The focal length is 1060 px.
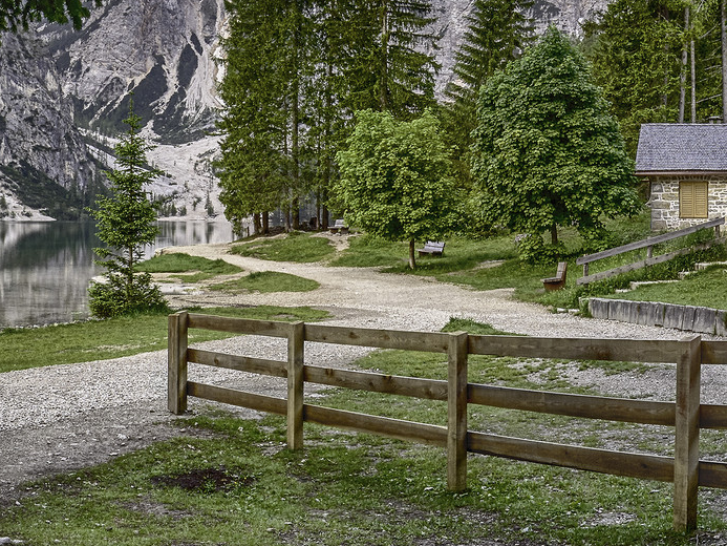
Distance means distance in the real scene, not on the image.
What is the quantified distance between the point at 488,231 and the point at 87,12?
39.0 metres

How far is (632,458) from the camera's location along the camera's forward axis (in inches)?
267

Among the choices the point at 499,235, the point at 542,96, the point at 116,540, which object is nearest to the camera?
the point at 116,540

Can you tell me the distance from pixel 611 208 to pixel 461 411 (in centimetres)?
2938

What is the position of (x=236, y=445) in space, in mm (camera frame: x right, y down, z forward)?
(-1171, 1566, 10003)

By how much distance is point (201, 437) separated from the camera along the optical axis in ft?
34.1

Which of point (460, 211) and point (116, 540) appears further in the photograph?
point (460, 211)

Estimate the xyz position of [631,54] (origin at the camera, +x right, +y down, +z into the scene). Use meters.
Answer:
(13.17, -10.80, 51.08)

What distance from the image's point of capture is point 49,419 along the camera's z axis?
11.8 meters

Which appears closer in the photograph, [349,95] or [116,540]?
[116,540]

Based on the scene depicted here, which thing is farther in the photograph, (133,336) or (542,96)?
(542,96)

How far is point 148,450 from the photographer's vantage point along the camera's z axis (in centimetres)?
982

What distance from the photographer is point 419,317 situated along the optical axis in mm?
25672

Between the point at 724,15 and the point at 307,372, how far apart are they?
41303 millimetres

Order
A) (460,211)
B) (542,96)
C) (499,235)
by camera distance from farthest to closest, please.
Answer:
1. (499,235)
2. (460,211)
3. (542,96)

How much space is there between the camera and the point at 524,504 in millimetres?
7627

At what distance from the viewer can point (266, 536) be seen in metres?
6.89

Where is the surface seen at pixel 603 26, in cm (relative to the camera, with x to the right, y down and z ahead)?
(1352, -1386, 5820)

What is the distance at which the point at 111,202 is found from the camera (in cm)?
3183

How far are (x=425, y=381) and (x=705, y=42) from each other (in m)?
49.6

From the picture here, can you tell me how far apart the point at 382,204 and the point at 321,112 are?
17.7 meters

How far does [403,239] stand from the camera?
4301 centimetres

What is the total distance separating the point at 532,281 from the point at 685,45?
18.6 metres
